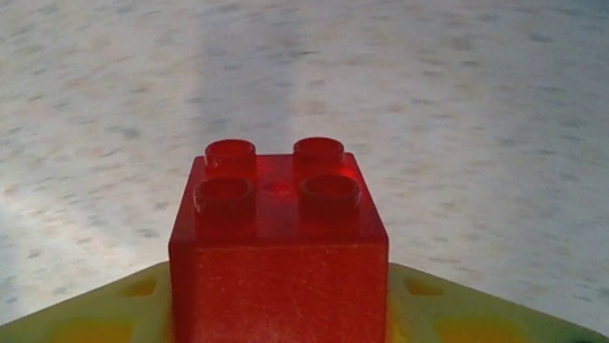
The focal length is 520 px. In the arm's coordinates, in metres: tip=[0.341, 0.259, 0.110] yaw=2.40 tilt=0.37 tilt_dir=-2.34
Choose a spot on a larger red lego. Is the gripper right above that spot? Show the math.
Larger red lego: pixel (278, 245)
Spot straight below the gripper: (281, 290)
Gap right in the picture ≈ -0.001 m
Gap up in the picture ≈ 0.016 m
Picture right, in the arm's axes = (cos(yaw), sin(yaw)) = (cos(2.40), sin(2.40)) = (-0.737, 0.675)
Picture up, in the arm's axes = (-sin(yaw), cos(yaw)) = (-0.675, -0.737)
Move = gap right · picture right + gap up · picture up = -0.001 · (-0.737, 0.675) + 0.016 · (-0.675, -0.737) = (-0.010, -0.012) m
New position = tip + move = (0.341, 0.259) + (-0.010, -0.012) = (0.331, 0.247) m
Length of the move = √((-0.010)² + (-0.012)²) = 0.016 m
Lined up (within 0.02 m)? 0.016 < 0.02, so yes
